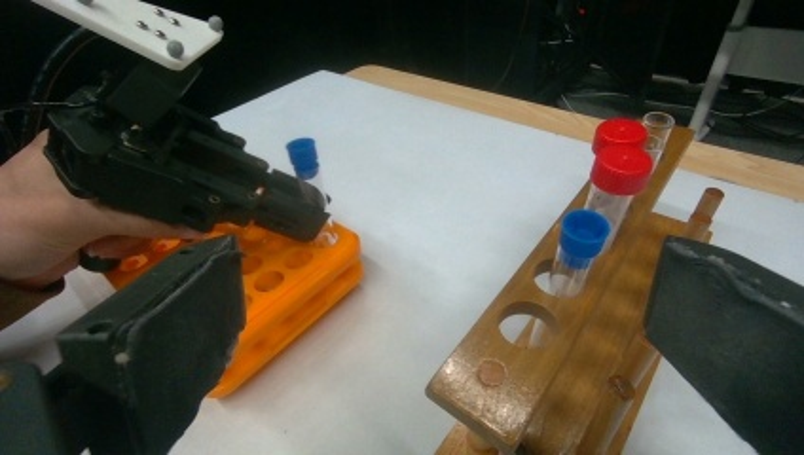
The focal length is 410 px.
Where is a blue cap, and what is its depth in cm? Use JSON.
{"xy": [584, 224], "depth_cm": 15.1}
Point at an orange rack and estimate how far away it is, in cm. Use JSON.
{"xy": [300, 275], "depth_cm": 24.4}
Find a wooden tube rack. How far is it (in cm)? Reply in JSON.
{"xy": [543, 397], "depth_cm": 14.2}
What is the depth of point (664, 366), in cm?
23.0
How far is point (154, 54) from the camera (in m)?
0.159
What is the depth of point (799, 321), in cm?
5.8
